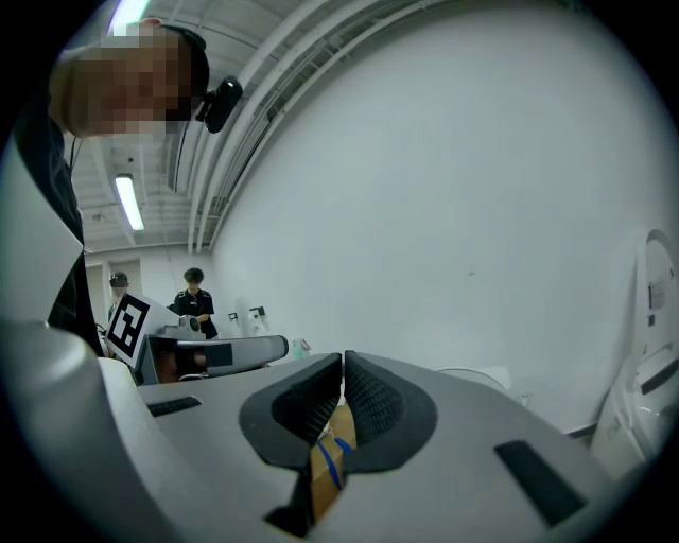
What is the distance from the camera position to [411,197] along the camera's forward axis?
0.619m

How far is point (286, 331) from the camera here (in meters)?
1.431

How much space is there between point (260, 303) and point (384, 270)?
1555mm

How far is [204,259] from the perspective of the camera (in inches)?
135.23

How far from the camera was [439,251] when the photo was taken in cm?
57.8

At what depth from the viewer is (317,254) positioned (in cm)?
102.6

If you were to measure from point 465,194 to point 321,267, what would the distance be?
83.6 centimetres

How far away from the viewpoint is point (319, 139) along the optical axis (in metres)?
0.898

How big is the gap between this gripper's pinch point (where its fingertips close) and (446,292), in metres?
0.645

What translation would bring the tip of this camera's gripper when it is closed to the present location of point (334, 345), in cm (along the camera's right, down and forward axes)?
(-2.1, 46.2, 92.7)

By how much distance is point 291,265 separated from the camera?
1.238 m

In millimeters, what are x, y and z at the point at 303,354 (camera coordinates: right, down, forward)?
(-213, 522, 904)

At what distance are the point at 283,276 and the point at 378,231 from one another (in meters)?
0.910

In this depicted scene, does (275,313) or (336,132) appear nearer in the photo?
(336,132)

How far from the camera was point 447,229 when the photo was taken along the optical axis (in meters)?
0.548

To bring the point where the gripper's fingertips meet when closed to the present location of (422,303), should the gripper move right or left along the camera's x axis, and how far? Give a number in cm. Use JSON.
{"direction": "right", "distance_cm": 37.1}

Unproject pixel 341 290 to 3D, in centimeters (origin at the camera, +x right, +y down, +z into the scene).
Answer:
(1.3, 12.0, 93.5)

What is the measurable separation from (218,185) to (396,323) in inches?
100.26

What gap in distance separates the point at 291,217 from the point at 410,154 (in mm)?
898

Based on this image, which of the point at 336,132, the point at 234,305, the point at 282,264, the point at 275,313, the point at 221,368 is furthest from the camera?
the point at 234,305

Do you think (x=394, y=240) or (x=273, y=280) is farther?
(x=273, y=280)

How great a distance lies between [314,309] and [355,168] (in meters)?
0.931

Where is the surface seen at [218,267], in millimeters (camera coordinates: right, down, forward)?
(-2719, -40, 3127)

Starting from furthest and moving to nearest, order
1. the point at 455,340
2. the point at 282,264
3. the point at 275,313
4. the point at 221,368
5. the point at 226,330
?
the point at 226,330
the point at 275,313
the point at 282,264
the point at 455,340
the point at 221,368

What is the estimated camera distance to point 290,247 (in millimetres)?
1218

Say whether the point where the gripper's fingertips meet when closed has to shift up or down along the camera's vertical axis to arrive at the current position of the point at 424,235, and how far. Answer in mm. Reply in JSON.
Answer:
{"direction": "up", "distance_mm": 192}

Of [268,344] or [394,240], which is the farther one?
[394,240]
